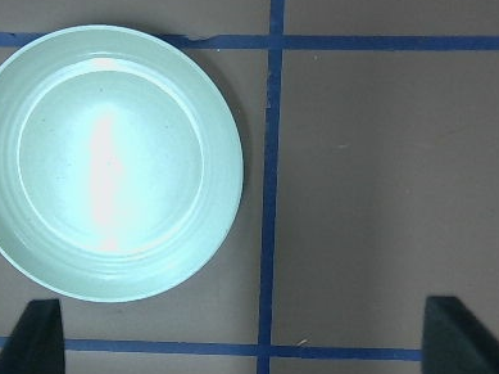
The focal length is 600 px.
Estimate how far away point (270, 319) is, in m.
0.461
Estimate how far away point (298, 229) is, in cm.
44.5
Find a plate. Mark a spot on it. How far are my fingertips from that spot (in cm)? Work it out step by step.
Where the fingertips would meet: at (242, 310), depth ~ 15.9 cm
Plate: at (104, 152), depth ~ 43.4 cm
Ahead = object depth - fingertip depth = 43.4 - 15.9 = 27.5 cm
Right of the fingertips ~ -8.0 cm
Down from the fingertips ~ -4.7 cm
Straight-line distance = sqrt(ahead**2 + right**2 + down**2) = sqrt(27.5**2 + (-8.0)**2 + (-4.7)**2) = 29.0 cm
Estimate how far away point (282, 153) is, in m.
0.434
